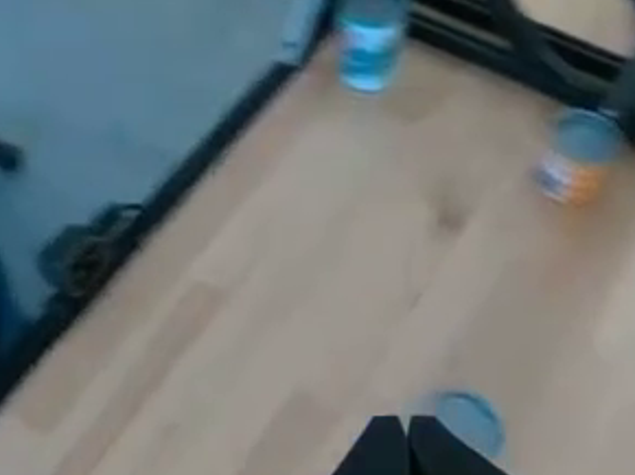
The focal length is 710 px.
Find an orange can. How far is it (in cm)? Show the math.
Position in the image: (572, 171)
Edges: (558, 199), (600, 115)
Apparent span = √((600 − 558)² + (199 − 115)²) = 94 px
True span ≈ 8.2 cm
Depth = focal length × true span ÷ apparent span = 710 × 8.2 ÷ 94 = 61.9 cm
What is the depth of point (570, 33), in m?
0.757
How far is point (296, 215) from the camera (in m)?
0.657
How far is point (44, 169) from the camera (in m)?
1.736
